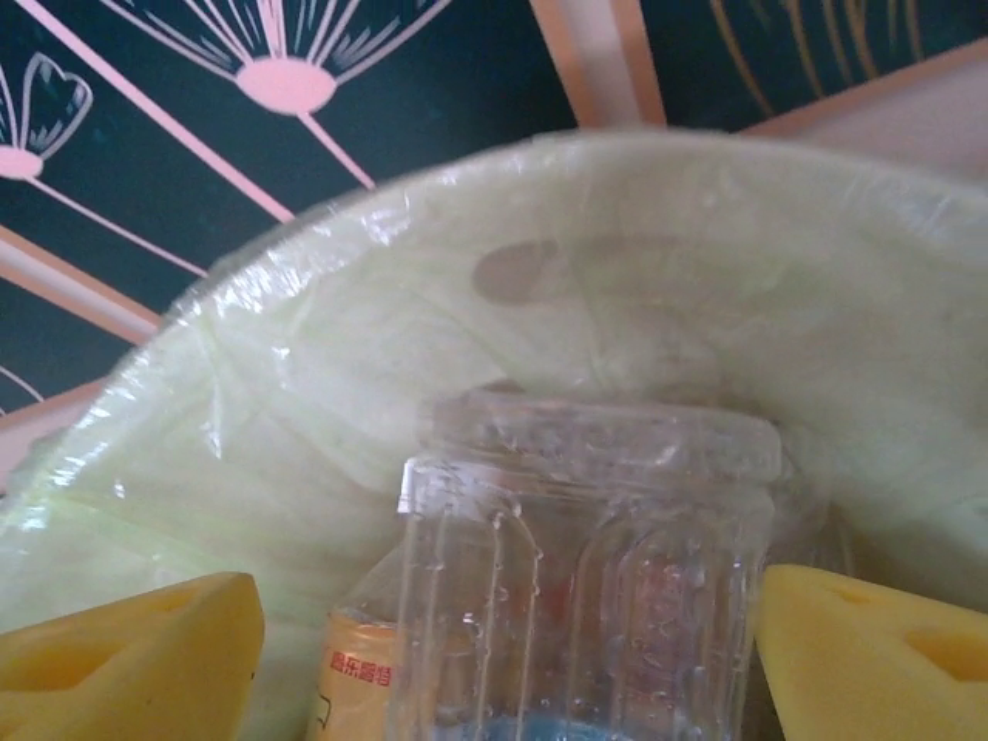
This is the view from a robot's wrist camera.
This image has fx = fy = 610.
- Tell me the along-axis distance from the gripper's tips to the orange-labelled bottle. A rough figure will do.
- 0.03 m
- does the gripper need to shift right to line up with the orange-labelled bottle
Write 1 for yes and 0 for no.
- 0
